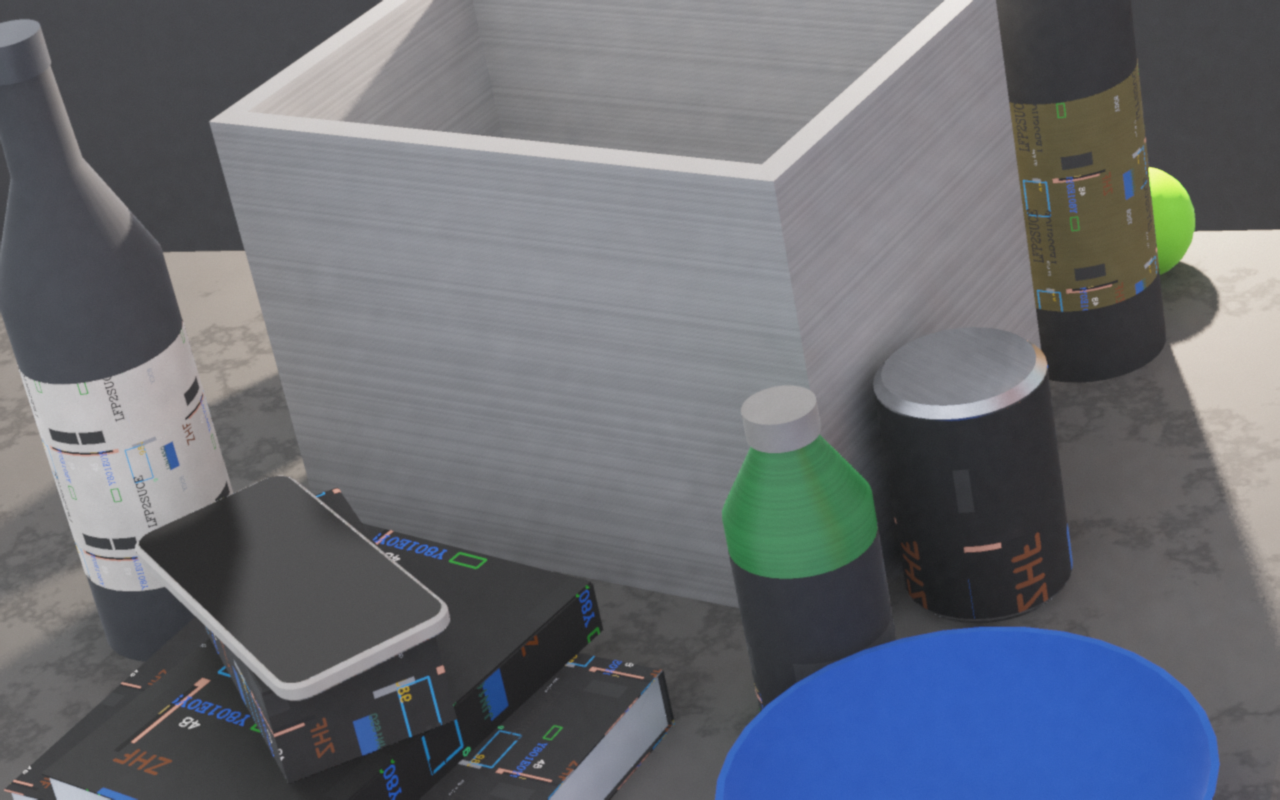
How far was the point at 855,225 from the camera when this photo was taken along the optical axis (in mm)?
1240

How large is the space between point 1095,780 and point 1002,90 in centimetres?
34.8

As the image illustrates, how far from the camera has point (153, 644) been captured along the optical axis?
4.461 feet

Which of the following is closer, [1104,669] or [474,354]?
[1104,669]

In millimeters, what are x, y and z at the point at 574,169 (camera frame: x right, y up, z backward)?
(-27, 97, -1234)

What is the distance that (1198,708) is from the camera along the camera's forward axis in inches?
43.67

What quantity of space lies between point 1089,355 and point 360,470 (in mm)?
357

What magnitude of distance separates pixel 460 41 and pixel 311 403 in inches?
8.03

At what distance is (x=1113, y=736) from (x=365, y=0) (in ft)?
10.527

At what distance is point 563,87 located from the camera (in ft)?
4.823

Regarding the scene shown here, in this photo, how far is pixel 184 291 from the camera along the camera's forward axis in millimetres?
1706

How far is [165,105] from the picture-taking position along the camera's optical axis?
401.3 cm

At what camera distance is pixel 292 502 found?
1250 millimetres

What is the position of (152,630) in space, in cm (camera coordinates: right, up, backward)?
(-22.5, -10.6, -135.5)

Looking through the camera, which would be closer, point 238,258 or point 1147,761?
point 1147,761

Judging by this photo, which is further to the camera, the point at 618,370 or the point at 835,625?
the point at 618,370

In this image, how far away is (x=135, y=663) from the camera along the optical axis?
136.7 cm
